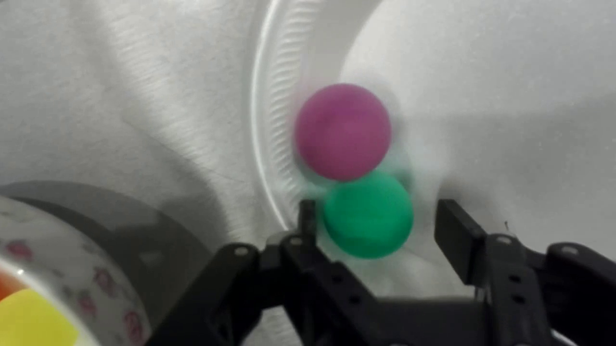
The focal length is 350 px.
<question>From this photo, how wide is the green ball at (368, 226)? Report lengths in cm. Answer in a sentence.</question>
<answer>The green ball at (368, 226) has a width of 4.1 cm.</answer>
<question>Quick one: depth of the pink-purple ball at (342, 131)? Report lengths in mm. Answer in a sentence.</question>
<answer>In camera coordinates, the pink-purple ball at (342, 131) has a depth of 138 mm.</answer>
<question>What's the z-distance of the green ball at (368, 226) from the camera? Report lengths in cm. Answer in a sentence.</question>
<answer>The range from the camera to the green ball at (368, 226) is 15.1 cm.</answer>
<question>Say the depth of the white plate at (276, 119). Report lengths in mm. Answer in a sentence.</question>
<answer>The white plate at (276, 119) lies at roughly 164 mm from the camera.</answer>
